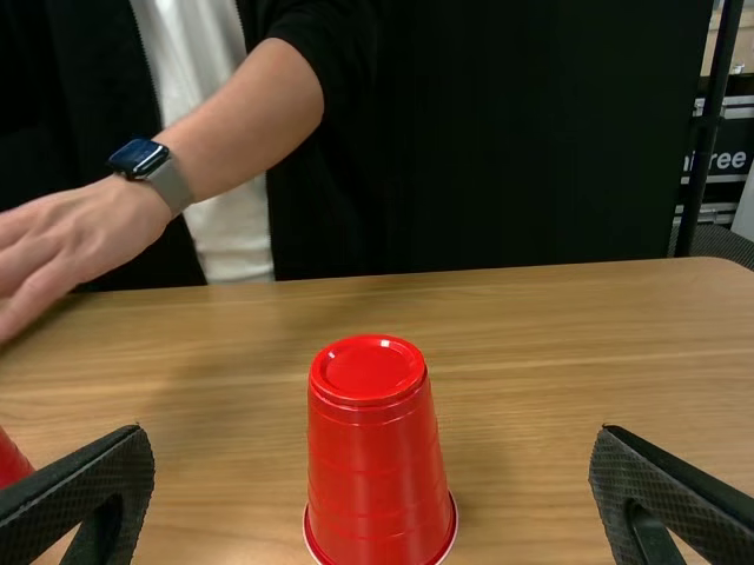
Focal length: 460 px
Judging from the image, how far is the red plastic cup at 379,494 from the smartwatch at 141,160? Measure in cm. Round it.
31 cm

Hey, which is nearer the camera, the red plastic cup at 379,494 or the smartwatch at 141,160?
the red plastic cup

